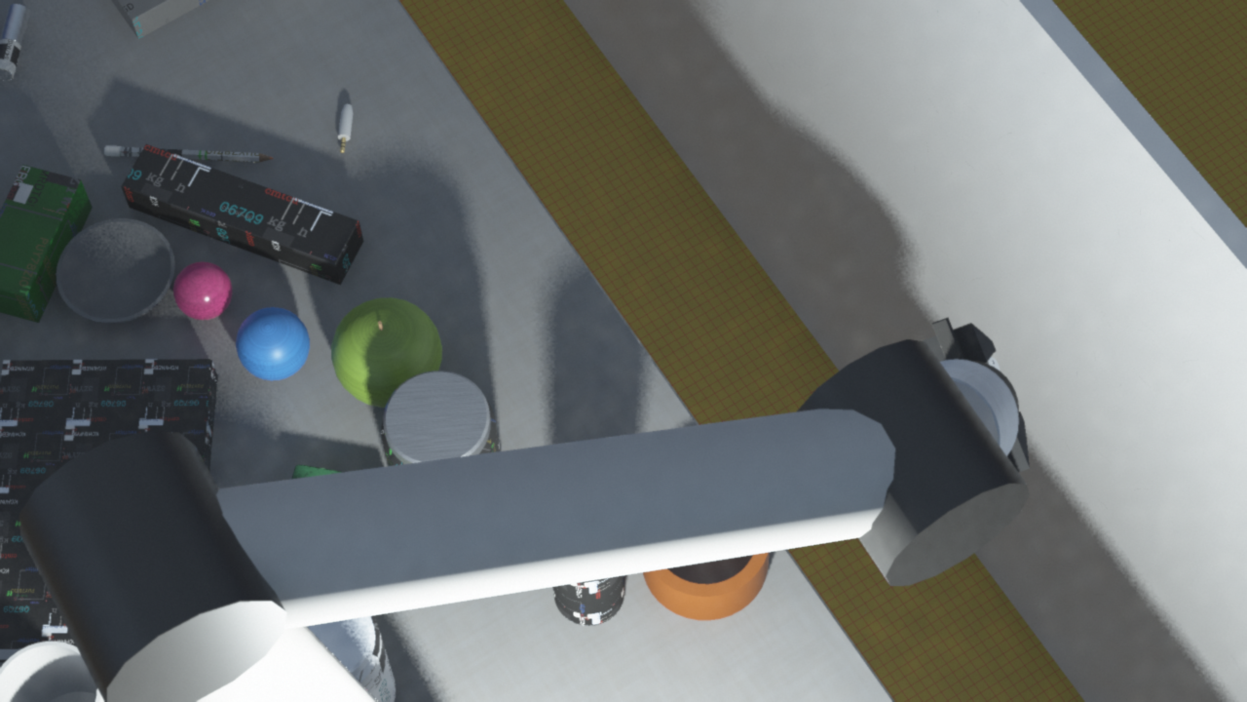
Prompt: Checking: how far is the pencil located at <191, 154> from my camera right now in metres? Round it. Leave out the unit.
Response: 2.1

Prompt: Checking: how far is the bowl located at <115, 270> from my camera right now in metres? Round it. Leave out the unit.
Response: 2.0

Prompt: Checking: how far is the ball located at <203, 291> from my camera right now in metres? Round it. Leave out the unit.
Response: 2.0

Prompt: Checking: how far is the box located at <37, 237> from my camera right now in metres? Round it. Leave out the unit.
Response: 2.0

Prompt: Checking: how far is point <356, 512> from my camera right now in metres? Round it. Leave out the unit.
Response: 1.3

